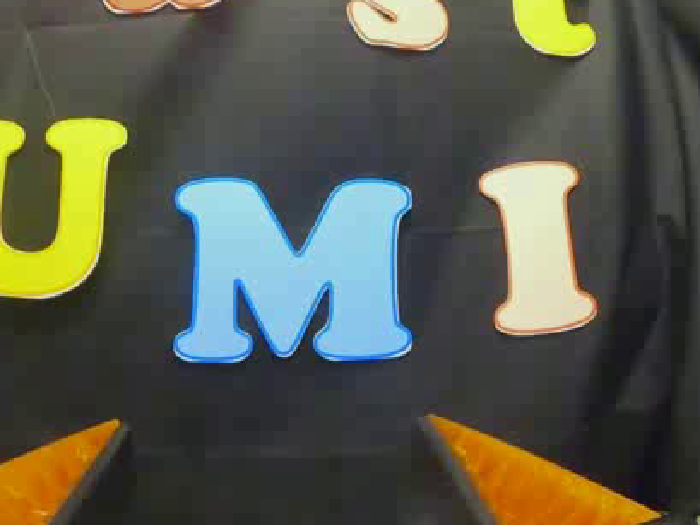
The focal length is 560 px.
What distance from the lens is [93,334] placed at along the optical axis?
79.1 centimetres

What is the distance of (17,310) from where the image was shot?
0.773 meters

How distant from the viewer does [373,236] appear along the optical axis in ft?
2.840

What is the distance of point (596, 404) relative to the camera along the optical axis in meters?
0.907

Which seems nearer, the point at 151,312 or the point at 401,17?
the point at 151,312

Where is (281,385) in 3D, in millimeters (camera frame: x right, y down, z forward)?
(-99, 215, 827)

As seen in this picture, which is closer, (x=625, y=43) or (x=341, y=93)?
(x=341, y=93)

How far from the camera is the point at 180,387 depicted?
805 mm

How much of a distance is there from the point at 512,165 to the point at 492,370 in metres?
0.392

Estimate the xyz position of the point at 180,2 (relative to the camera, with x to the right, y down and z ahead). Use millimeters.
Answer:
(-292, -528, 864)

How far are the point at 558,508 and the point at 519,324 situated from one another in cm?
82.4

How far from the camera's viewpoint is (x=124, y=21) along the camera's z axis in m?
0.842

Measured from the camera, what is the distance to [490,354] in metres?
0.884

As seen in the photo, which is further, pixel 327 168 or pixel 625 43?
pixel 625 43

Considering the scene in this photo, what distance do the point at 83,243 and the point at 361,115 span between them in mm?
507

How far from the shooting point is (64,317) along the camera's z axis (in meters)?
0.786

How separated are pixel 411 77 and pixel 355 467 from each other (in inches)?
29.22

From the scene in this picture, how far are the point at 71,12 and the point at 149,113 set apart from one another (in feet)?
0.972

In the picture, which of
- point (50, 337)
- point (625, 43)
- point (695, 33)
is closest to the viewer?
point (50, 337)

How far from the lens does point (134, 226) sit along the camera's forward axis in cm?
81.6

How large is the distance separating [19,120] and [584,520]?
0.977m

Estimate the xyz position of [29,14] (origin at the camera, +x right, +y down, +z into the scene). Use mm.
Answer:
(-579, -515, 811)

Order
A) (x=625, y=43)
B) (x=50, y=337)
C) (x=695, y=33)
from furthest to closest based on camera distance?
(x=625, y=43), (x=695, y=33), (x=50, y=337)
